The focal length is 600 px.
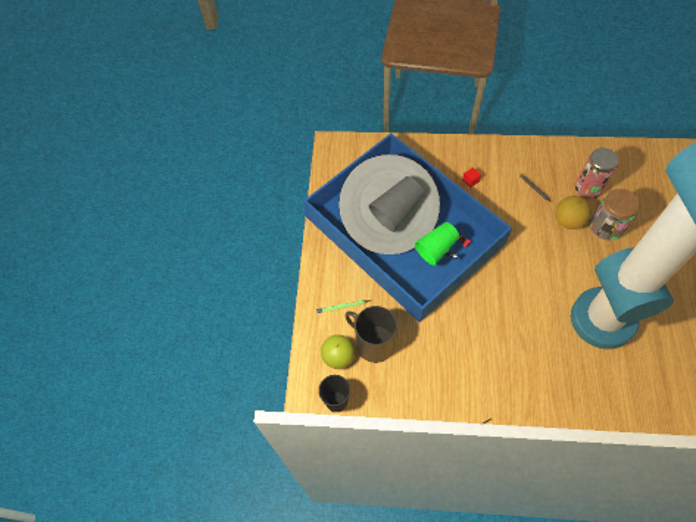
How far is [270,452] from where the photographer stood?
7.045ft

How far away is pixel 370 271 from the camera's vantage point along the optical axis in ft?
4.681

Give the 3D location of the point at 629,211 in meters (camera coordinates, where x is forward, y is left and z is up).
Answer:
(1.382, -0.637, 0.113)

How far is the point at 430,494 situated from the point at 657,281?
92.3 cm

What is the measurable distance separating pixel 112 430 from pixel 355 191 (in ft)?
4.597

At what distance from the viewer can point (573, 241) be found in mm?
1476

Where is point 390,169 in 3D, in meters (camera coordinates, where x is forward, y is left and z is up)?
(1.468, -0.104, 0.221)

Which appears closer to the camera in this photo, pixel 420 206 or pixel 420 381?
pixel 420 381

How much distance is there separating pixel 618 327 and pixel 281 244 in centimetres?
152.8

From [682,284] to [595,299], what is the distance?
0.255 m

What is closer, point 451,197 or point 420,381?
point 420,381

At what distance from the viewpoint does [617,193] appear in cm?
140.6

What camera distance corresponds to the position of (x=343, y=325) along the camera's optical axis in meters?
1.394

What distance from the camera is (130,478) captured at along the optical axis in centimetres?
211.9

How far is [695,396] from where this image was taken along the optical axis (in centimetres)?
129.0

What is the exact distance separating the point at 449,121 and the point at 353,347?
5.884ft

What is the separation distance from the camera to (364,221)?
1465 mm

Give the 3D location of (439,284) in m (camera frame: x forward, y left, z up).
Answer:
(1.432, -0.216, -0.056)

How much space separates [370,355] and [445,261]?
0.316 metres

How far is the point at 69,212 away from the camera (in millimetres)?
2670
